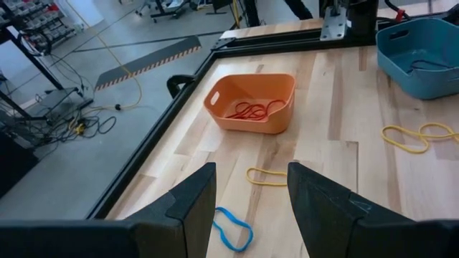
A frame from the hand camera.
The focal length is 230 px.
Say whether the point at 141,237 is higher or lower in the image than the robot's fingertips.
lower
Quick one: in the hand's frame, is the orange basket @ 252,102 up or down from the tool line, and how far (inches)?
1.9 down
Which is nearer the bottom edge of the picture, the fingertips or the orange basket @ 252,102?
the fingertips
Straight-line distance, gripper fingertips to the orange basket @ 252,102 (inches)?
14.4
